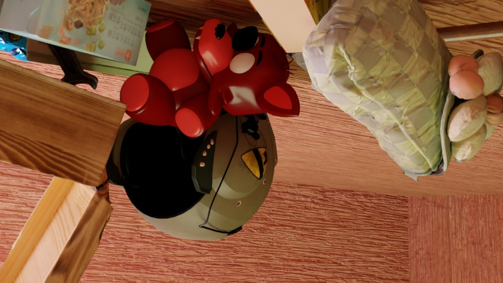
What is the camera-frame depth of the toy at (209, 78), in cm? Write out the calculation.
Edge pixels: (120, 99), (297, 94)
Real span across the line of sight ≈ 20.4 cm
Span in pixels = √((297 − 120)² + (99 − 94)²) = 177 px
Focal length ≈ 550 px
Depth = focal length × real span ÷ span in pixels = 550 × 20.4 ÷ 177 = 63.4 cm
